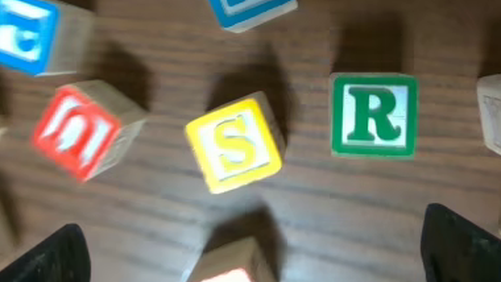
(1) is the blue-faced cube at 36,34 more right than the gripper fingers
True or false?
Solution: false
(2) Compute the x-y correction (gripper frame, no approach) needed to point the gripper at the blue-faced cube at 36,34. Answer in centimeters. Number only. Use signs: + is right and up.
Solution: [-8.4, 2.2]
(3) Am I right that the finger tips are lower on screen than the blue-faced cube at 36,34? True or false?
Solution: true
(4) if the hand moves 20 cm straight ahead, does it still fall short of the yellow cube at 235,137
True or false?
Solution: false
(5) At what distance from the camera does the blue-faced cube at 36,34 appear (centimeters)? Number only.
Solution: 17.3
